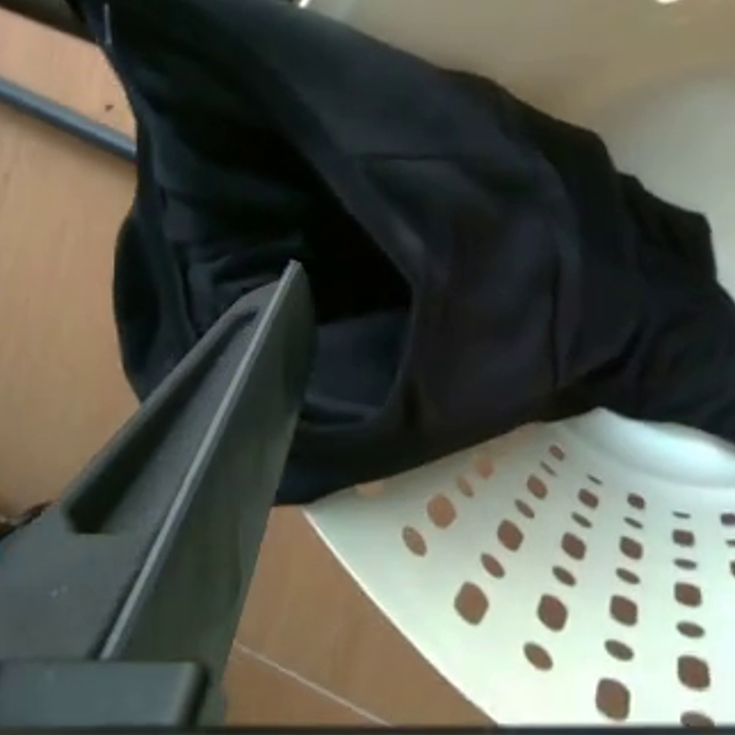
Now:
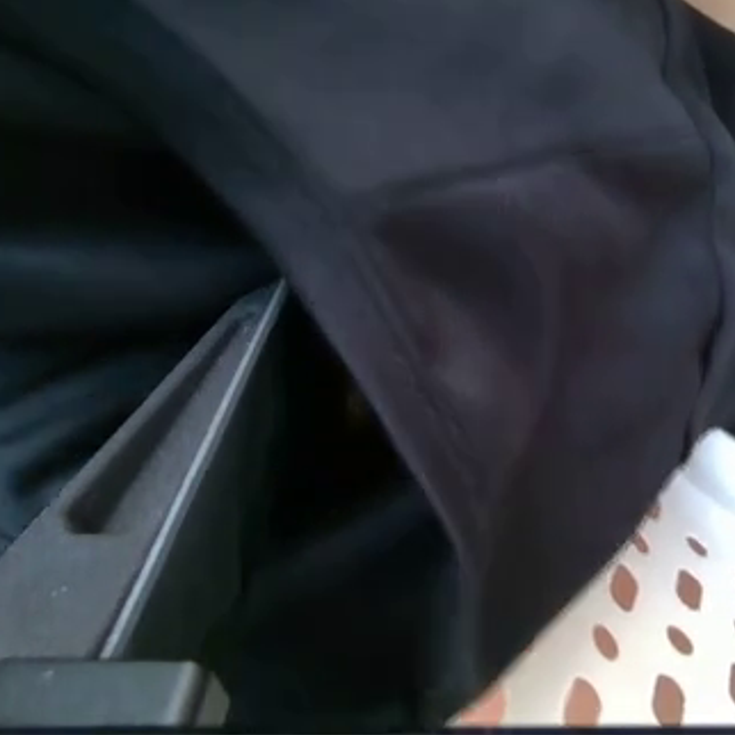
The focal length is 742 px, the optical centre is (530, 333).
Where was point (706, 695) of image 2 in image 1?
[599, 547]
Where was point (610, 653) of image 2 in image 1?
[527, 520]
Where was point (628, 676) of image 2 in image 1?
[541, 532]
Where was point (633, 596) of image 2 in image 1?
[543, 495]
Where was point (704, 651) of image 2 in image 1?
[597, 526]
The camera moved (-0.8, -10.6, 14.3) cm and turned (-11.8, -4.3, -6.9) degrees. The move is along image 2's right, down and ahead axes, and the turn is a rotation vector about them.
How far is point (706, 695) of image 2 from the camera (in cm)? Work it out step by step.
Same point in image 1: (599, 547)
Lens distortion: small
With the camera's turn undone = (599, 547) rotated by (11.8, 4.3, 6.9) degrees = (636, 400)
Disparity in y = 400 − 695 = -295 px
Pixels from centre = 400 − 333 = 67 px
Depth = (focal length × move down − pixels from centre × move ahead) / disparity = (742 × (-10.6) − 67 × 14.3) / (-295) = (-7865.2 − 958.1) / (-295) = -8823.3 / (-295) = 29.9 cm
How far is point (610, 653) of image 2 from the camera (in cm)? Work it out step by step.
Same point in image 1: (527, 520)
Lens distortion: small
With the camera's turn undone = (527, 520) rotated by (11.8, 4.3, 6.9) degrees = (569, 365)
Disparity in y = 365 − 653 = -288 px
Pixels from centre = 365 − 333 = 32 px
Depth = (focal length × move down − pixels from centre × move ahead) / disparity = (742 × (-10.6) − 32 × 14.3) / (-288) = (-7865.2 − 457.6) / (-288) = -8322.8 / (-288) = 28.9 cm
